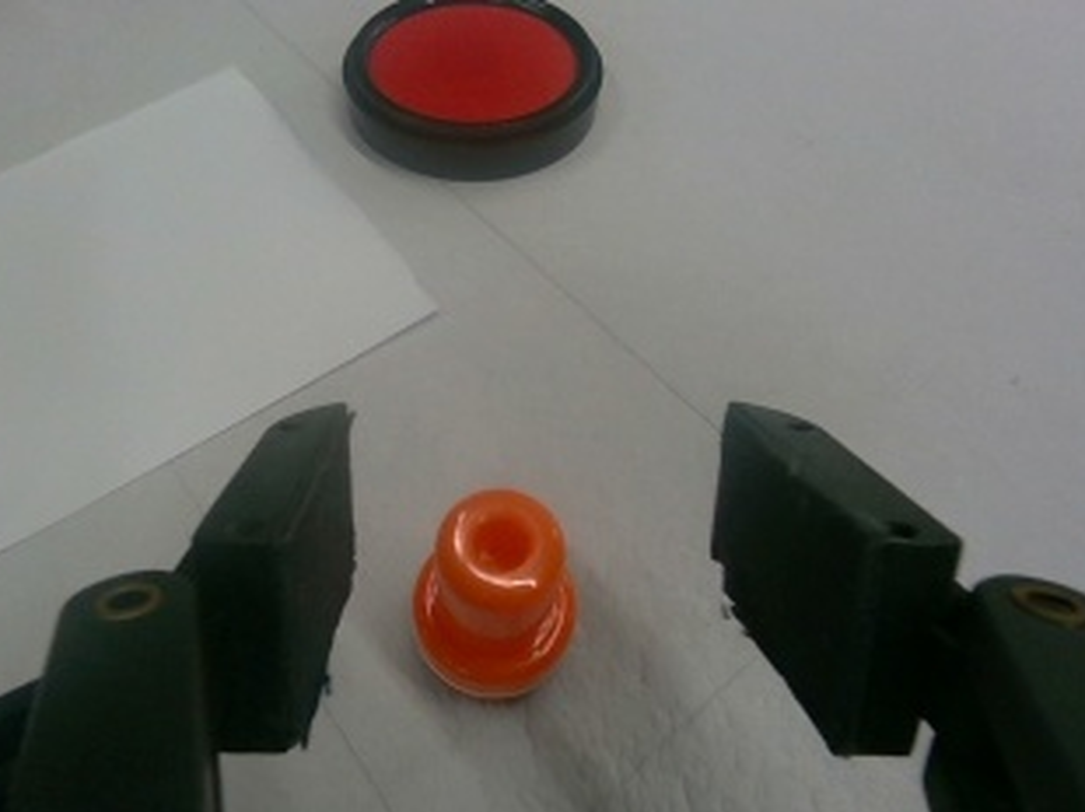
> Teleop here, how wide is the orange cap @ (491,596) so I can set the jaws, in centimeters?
Approximately 2.6 cm.
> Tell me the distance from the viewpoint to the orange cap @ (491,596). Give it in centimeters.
Approximately 10.0 cm.
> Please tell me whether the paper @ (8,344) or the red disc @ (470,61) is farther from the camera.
The red disc.
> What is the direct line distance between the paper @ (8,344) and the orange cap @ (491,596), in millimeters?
Approximately 129 mm.
